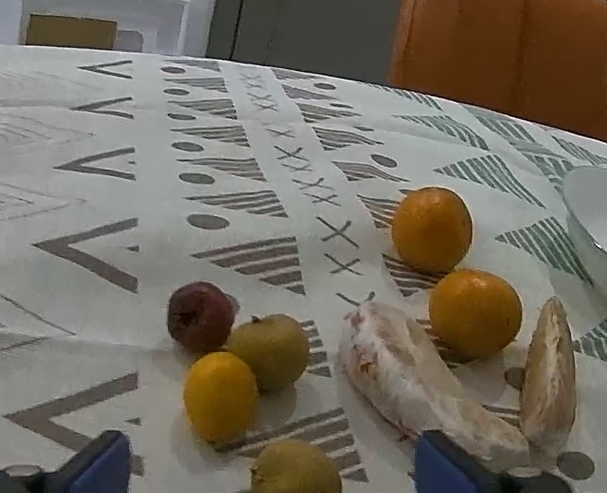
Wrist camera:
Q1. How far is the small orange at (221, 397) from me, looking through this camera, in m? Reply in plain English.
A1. Estimated at 0.182 m.

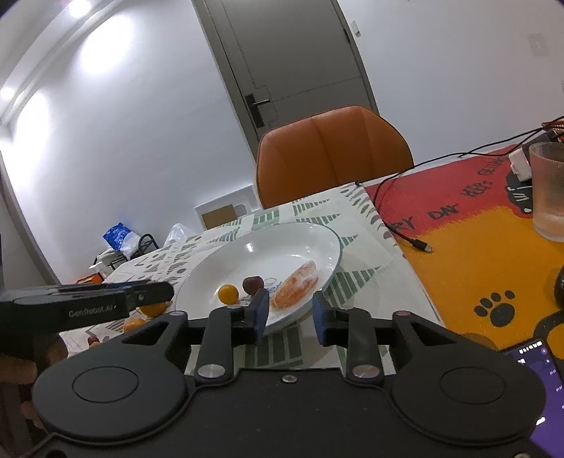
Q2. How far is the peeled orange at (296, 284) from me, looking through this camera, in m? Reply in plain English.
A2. Estimated at 0.268 m.

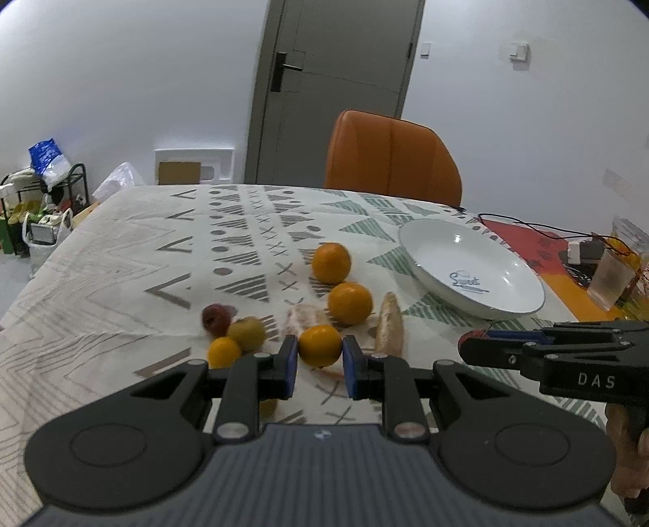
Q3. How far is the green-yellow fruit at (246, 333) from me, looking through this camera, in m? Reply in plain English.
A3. Estimated at 0.207 m.

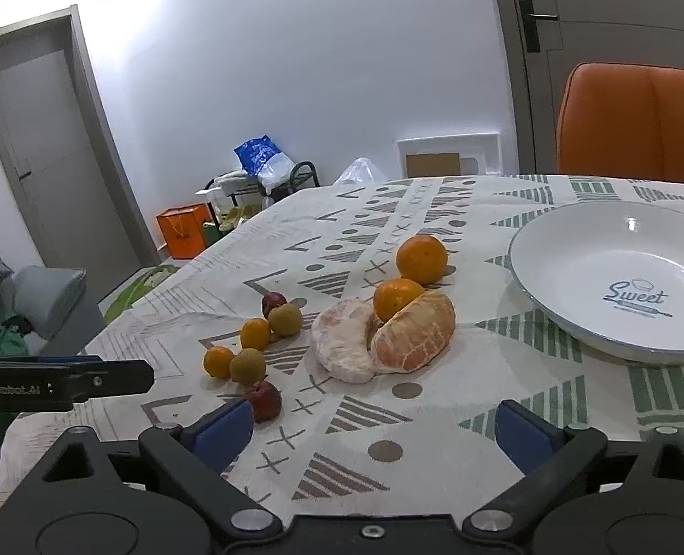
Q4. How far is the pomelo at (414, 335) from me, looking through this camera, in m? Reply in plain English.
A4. Estimated at 0.251 m.

